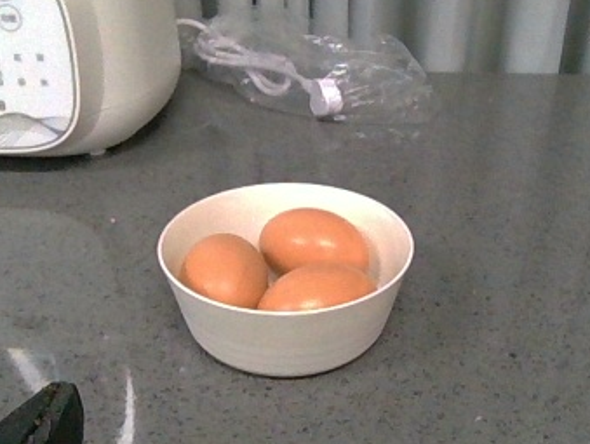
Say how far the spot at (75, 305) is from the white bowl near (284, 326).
13.9 cm

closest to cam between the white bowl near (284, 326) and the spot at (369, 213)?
The white bowl near (284, 326)

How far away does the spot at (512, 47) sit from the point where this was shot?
73.3 cm

